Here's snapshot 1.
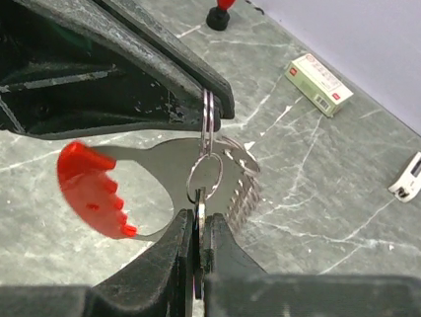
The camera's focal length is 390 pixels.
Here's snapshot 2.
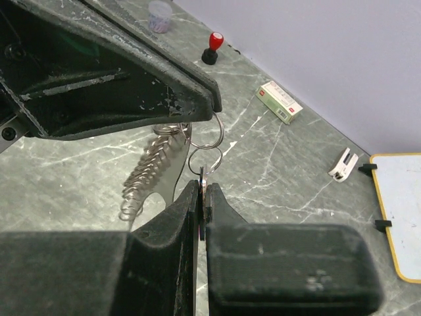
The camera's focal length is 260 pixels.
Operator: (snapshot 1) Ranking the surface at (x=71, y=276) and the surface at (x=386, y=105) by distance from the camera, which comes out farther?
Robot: The surface at (x=386, y=105) is the more distant one.
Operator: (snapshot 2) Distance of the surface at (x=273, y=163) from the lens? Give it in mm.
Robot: Its depth is about 574 millimeters.
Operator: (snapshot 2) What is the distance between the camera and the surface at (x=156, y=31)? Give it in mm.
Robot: Approximately 677 millimeters.
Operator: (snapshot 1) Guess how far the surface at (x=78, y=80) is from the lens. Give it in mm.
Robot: Estimated at 138 millimeters.
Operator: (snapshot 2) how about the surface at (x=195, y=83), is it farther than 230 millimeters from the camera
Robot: No
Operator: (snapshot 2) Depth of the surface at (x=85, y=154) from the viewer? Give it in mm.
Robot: Maybe 442 millimeters.
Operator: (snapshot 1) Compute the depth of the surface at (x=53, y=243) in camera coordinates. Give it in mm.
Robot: Depth: 436 millimeters.
